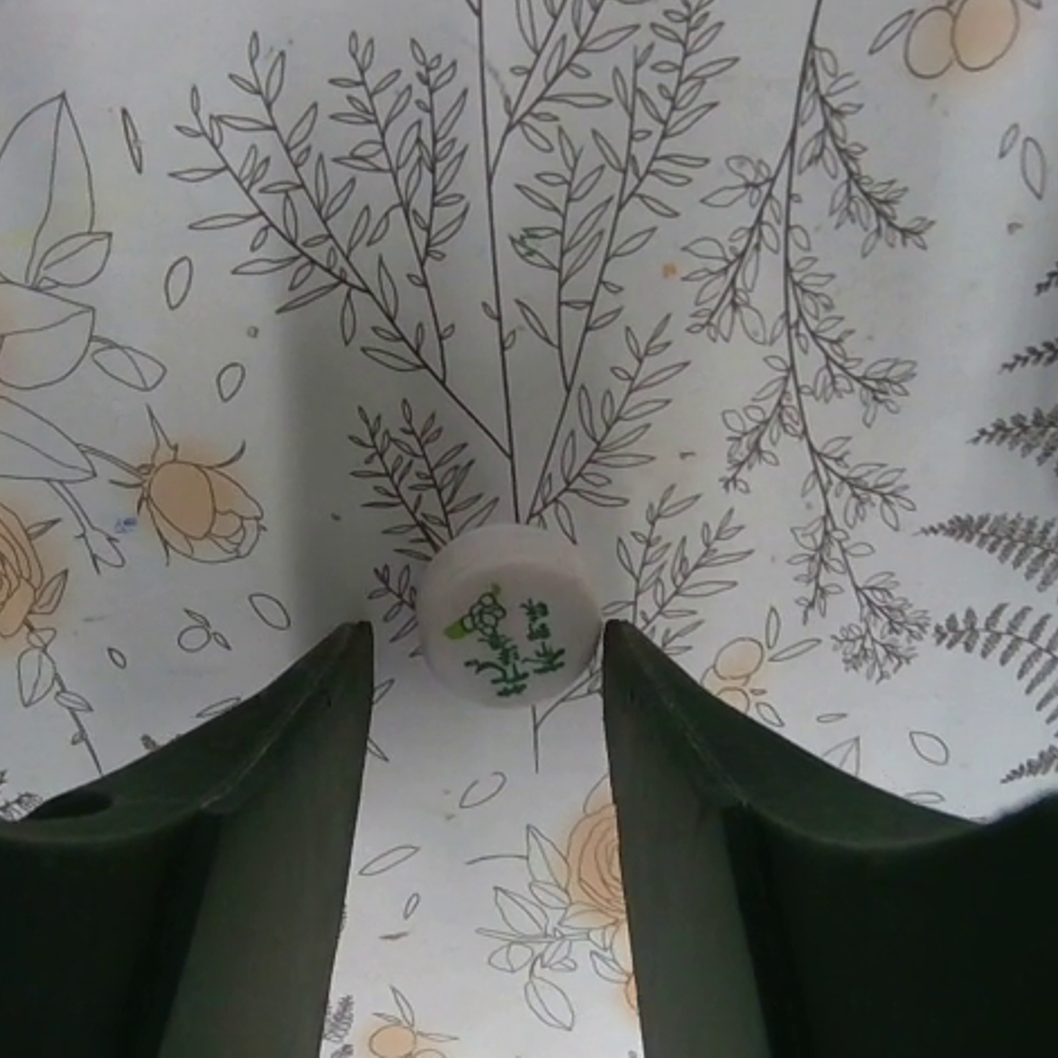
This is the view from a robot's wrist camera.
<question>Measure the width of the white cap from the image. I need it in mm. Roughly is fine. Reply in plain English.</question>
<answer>Looks like 29 millimeters.</answer>
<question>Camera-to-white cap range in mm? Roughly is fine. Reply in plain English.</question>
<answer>Roughly 141 millimeters from the viewpoint.</answer>
